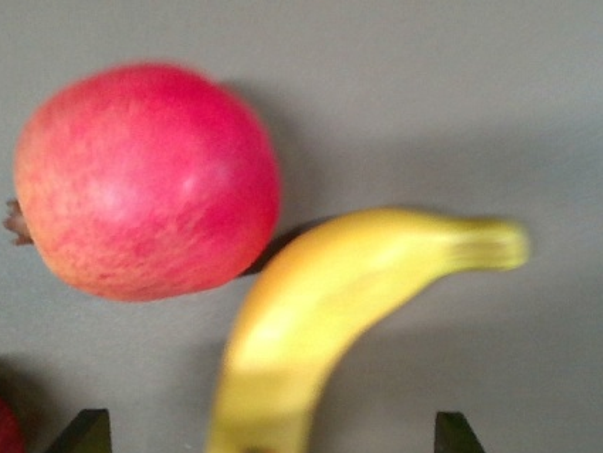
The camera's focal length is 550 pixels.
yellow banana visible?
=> Yes.
